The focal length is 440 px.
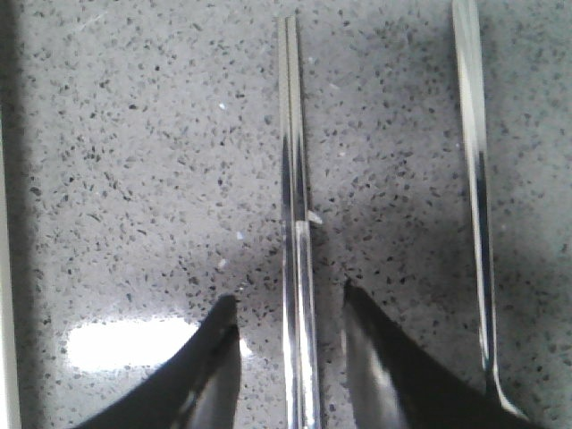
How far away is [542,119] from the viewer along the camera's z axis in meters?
0.158

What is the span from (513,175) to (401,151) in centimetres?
4.0

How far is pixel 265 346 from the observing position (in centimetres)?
16.2

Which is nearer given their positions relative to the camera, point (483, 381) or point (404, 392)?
point (404, 392)

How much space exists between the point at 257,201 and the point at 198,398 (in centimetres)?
9.9

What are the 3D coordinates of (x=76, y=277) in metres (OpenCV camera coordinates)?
(-0.078, 0.028, 0.168)

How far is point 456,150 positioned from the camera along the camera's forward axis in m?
0.159

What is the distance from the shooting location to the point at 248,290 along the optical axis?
0.163 metres

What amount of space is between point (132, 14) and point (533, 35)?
14.7cm

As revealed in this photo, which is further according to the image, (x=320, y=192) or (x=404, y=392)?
(x=320, y=192)

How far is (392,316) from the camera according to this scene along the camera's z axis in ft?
0.522

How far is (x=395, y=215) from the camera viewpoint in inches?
6.31

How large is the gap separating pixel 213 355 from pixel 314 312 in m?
0.082

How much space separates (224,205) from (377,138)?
6.1 cm

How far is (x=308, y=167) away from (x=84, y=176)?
0.280ft

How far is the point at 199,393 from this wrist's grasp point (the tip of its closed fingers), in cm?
4.9

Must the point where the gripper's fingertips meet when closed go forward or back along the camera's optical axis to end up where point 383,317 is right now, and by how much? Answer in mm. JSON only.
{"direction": "back", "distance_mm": 21}

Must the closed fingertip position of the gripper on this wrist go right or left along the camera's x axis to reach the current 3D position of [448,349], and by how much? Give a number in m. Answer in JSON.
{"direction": "right", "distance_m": 0.056}

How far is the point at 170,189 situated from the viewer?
0.166 meters

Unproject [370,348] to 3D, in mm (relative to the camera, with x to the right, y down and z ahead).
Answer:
(17, 27, 84)

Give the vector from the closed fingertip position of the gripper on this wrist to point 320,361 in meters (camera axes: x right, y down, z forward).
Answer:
(0.011, 0.025, 0.044)

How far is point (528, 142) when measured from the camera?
15.8cm

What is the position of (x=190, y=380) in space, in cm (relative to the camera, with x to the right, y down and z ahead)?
(-1.6, 3.0, 7.5)

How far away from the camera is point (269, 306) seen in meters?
0.162

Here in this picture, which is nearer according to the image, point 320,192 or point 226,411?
point 226,411
